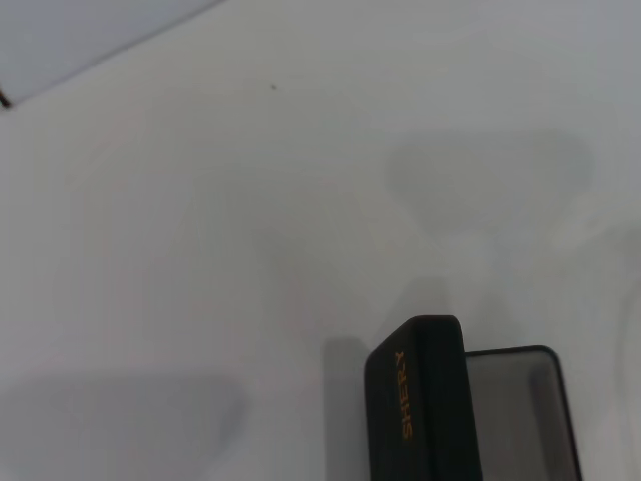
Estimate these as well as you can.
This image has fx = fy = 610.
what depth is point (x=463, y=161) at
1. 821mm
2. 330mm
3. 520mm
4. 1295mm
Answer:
2
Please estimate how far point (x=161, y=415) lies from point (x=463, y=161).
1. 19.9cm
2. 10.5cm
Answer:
1
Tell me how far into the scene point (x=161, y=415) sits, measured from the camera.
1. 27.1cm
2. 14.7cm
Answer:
1
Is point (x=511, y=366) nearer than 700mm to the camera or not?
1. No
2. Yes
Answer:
2
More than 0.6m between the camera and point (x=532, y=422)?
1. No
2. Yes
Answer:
1
